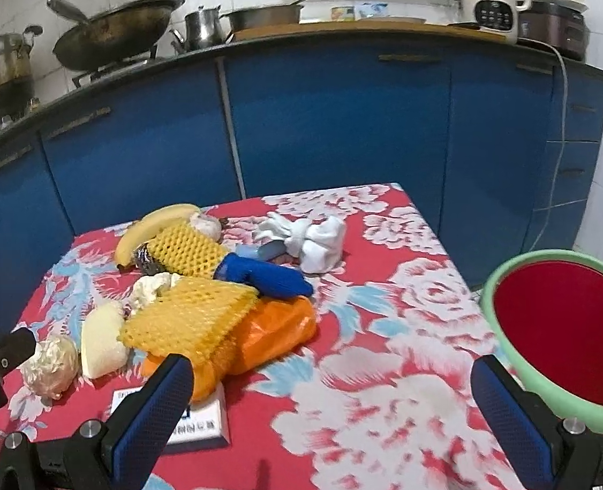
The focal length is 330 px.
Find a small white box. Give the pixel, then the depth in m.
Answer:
(198,422), 0.183 m

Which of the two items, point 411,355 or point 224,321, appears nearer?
point 224,321

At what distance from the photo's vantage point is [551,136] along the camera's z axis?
2.383ft

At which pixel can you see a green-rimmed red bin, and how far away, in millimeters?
(578, 336), 320 millimeters

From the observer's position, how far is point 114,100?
48.7cm

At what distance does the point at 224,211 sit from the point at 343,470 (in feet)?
1.294

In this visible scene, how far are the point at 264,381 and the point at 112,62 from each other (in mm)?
818

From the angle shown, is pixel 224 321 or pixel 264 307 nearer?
pixel 224 321

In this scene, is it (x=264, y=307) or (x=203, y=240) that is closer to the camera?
(x=264, y=307)

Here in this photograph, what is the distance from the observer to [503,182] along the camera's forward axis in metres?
0.772

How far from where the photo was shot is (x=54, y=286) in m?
0.383

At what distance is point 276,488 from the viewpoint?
6.24 inches

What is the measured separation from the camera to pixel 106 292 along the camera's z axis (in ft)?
1.146

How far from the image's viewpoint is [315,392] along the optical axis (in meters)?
0.215

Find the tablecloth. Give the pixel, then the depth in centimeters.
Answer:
[390,389], 20.8 centimeters

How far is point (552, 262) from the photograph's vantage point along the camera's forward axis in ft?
1.056

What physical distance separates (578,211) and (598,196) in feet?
0.360

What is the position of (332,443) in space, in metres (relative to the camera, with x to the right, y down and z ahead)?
(0.017, 0.125, 0.181)

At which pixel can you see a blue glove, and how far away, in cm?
(268, 277), 26.3 cm

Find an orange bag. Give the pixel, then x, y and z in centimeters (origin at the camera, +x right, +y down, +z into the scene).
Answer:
[272,336], at (-2.2, 6.6, 23.5)

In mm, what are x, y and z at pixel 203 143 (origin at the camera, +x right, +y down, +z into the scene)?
(-183, -187, 573)

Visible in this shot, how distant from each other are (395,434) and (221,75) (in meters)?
0.582
